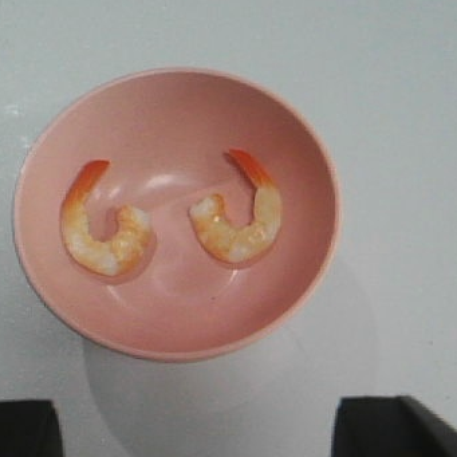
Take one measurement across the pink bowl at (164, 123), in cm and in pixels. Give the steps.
Real size ≈ 13.5 cm
Edge pixels: (67, 322), (284, 105)
Apparent size = sqrt((284 - 67)^2 + (322 - 105)^2) = 307 px
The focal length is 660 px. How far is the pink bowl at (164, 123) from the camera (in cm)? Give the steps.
Distance from the camera = focal length * real size / apparent size = 660 * 13.5 / 307 = 29.0 cm
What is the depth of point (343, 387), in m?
0.30
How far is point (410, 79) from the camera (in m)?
0.37
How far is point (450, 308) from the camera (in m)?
0.31
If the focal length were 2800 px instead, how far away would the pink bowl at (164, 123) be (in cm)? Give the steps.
Distance from the camera = focal length * real size / apparent size = 2800 * 13.5 / 307 = 123.1 cm
